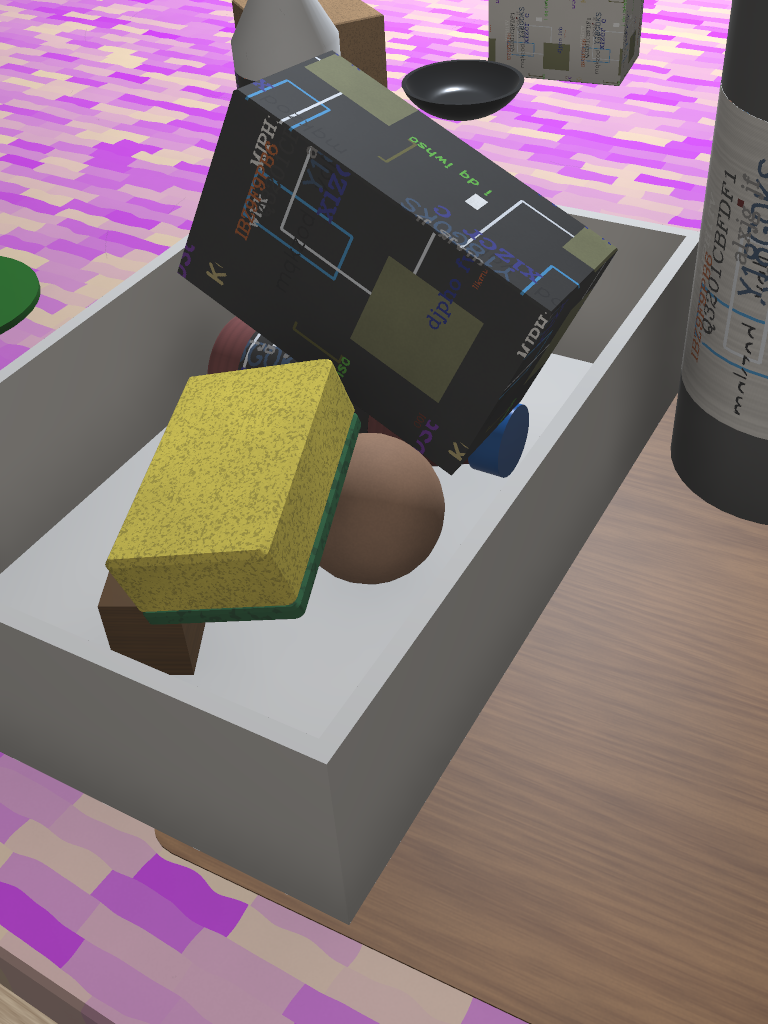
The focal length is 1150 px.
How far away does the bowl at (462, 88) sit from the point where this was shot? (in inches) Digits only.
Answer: 31.3
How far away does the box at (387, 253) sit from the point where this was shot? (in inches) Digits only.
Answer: 14.7
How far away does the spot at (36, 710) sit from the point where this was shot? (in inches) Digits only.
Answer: 13.7
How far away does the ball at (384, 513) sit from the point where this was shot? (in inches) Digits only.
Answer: 15.5
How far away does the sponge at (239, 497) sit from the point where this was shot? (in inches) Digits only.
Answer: 13.9
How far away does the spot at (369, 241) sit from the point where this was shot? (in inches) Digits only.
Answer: 14.8
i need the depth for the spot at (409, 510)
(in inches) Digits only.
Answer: 15.6
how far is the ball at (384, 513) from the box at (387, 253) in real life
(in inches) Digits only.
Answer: 3.4
